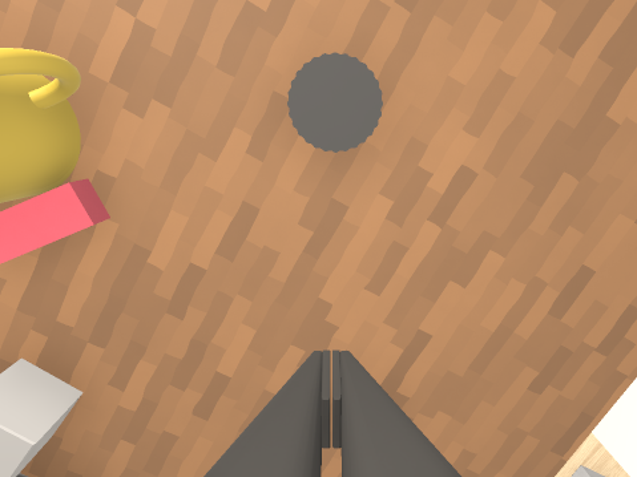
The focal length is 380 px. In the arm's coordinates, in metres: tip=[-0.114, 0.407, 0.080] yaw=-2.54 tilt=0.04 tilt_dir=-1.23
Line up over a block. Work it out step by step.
Block: pixel (49, 218)
Going straight down, the gripper lands at: (328, 244)
Offset right in the image ≈ -0.164 m
Offset up in the image ≈ 0.022 m
Image right, in the arm's axes = (cos(yaw), sin(yaw)) = (cos(-2.54), sin(-2.54)) = (-0.824, -0.566)
Image up, in the arm's axes = (-sin(yaw), cos(yaw)) = (0.566, -0.824)
Move = offset right · image right + offset up · image up = -0.164 · (-0.824, -0.566) + 0.022 · (0.566, -0.824) = (0.148, 0.075) m
Target = tip + move = (-0.114, 0.407) + (0.148, 0.075) = (0.034, 0.482) m
Length of the move = √(0.148² + 0.075²) = 0.166 m
Lined up before moving (within 0.02 m)? 0.166 ≥ 0.02, so no
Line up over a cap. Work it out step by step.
Cap: pixel (335, 102)
Going straight down, the gripper lands at: (328, 244)
Offset right in the image ≈ 0.004 m
Offset up in the image ≈ 0.089 m
Image right, in the arm's axes = (cos(yaw), sin(yaw)) = (cos(-2.54), sin(-2.54)) = (-0.824, -0.566)
Image up, in the arm's axes = (-sin(yaw), cos(yaw)) = (0.566, -0.824)
Move = offset right · image right + offset up · image up = 0.004 · (-0.824, -0.566) + 0.089 · (0.566, -0.824) = (0.047, -0.076) m
Target = tip + move = (-0.114, 0.407) + (0.047, -0.076) = (-0.067, 0.331) m
Length of the move = √(0.047² + (-0.076)²) = 0.089 m
Lined up before moving (within 0.02 m)? 0.089 ≥ 0.02, so no
